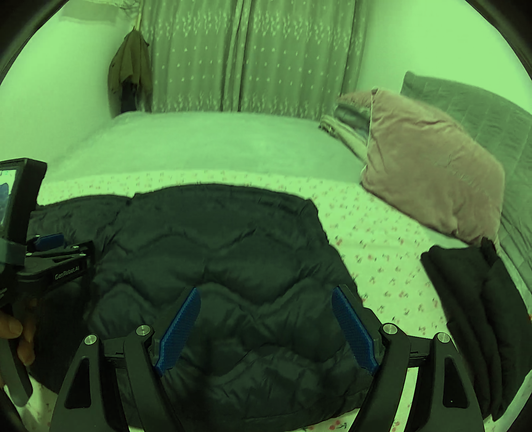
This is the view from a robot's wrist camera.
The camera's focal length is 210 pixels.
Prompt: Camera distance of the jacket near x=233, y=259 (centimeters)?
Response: Around 19.4 centimetres.

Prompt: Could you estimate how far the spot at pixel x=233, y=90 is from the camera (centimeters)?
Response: Around 187.6 centimetres.

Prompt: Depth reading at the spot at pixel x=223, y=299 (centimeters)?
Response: Around 16.7 centimetres.

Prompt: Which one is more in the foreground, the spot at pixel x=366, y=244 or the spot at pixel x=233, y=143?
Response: The spot at pixel x=366, y=244.

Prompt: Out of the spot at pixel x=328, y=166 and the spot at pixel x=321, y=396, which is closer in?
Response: The spot at pixel x=321, y=396.

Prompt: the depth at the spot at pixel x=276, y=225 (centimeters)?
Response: Around 24.3 centimetres.

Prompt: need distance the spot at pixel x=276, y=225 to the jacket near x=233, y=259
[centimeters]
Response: Around 7.4 centimetres.

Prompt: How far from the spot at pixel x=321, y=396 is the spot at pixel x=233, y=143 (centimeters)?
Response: Around 74.0 centimetres.

